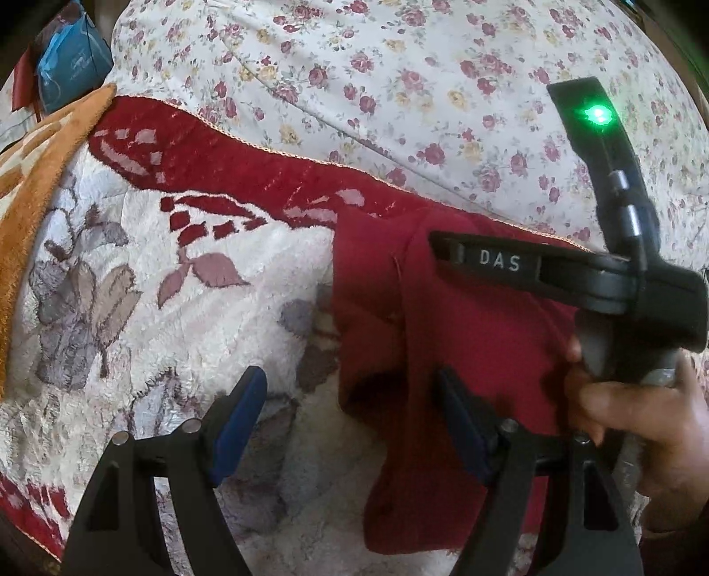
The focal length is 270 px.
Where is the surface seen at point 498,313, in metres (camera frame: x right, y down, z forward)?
(0.084, 0.009, 0.139)

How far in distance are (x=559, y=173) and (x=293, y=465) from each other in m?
0.410

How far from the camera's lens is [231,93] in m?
0.249

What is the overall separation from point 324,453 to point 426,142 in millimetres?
311

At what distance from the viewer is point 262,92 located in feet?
0.817

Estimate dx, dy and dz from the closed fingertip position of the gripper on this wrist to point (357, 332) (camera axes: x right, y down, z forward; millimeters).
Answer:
(4, -17, 6)

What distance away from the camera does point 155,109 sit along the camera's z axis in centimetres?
20.4

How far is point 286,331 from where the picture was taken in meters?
0.144

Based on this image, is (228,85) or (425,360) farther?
(228,85)

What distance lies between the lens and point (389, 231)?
18.6 cm

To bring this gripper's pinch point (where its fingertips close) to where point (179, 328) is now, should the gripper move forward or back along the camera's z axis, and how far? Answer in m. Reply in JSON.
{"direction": "forward", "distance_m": 0.021}

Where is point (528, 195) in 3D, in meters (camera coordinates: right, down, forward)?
(0.228, -0.130, 0.276)

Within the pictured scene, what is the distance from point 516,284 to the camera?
0.093m

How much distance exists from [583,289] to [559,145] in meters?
0.321

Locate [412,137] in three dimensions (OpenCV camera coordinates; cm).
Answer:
(7.0, -18.1, 26.6)

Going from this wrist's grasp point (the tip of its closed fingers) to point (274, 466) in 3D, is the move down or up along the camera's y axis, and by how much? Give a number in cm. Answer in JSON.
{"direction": "down", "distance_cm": 4.3}

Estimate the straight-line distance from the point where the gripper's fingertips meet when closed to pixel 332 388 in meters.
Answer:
0.017

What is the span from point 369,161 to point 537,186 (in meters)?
0.219

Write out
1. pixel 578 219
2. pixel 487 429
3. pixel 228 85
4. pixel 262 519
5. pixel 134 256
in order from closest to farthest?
pixel 487 429, pixel 262 519, pixel 134 256, pixel 228 85, pixel 578 219

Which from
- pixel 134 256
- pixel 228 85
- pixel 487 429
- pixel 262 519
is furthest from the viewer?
pixel 228 85

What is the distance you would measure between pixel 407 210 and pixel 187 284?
21.7 cm

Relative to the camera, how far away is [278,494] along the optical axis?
97 mm

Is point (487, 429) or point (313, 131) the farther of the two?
point (313, 131)

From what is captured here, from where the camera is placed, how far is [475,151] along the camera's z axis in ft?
0.857

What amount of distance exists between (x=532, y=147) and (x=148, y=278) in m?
0.431

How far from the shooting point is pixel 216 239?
0.208 metres
